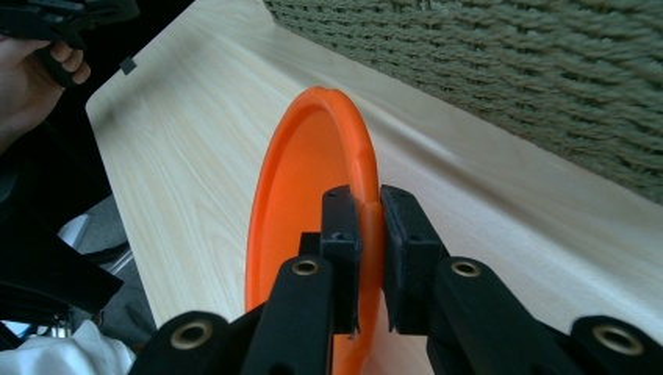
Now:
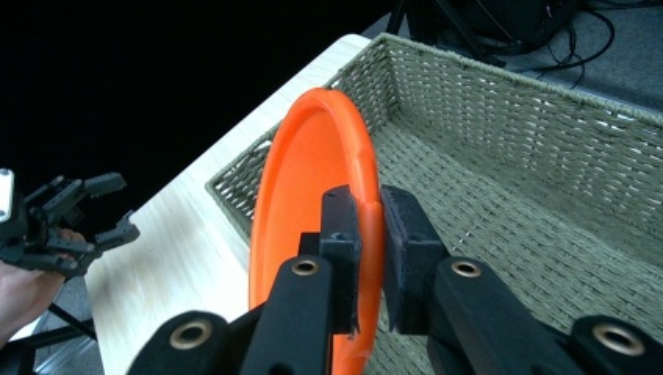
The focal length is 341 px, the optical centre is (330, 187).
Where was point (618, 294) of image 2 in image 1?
out of view
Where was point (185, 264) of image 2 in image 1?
[193, 72]
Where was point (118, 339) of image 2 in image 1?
[122, 149]
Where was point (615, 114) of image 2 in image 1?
out of view
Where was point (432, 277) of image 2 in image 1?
on the gripper
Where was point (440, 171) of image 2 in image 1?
out of view
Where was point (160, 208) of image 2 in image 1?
[165, 41]
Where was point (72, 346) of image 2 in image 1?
hidden
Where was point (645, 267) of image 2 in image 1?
out of view
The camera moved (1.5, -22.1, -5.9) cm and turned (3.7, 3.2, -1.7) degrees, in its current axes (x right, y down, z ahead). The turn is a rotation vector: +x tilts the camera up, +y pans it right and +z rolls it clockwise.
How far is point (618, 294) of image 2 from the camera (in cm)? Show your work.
Match in image 1: out of view, so can't triangulate
Estimated depth ≈ 27.4 cm
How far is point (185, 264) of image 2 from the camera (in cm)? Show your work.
Match in image 1: (193, 72)
Lens distortion: small
Without the rotation = (193, 72) rotated by (-3.7, -3.2, 1.7) degrees = (177, 89)
Disparity in y = 89 - 264 = -175 px
Pixels from centre = 89 - 187 = -98 px
Depth = (focal length · move down - pixels from centre · move ahead) / disparity = (341 · (-22.1) - (-98) · (-5.9)) / (-175) = (-7536.1 - 578.2) / (-175) = -8114.3 / (-175) = 46.4 cm
